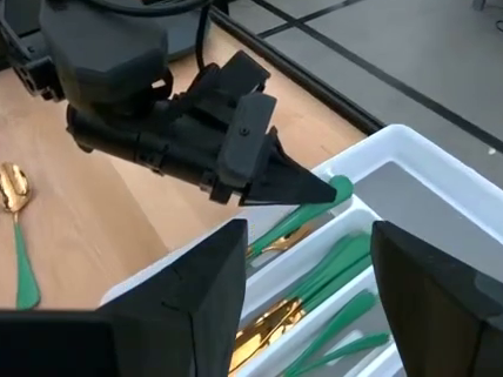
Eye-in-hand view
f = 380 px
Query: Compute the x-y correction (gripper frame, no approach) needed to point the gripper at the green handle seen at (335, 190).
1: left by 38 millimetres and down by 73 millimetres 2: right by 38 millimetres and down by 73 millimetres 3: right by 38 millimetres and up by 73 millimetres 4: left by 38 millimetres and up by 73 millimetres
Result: 2
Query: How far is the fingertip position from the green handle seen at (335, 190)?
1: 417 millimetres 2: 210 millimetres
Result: 2
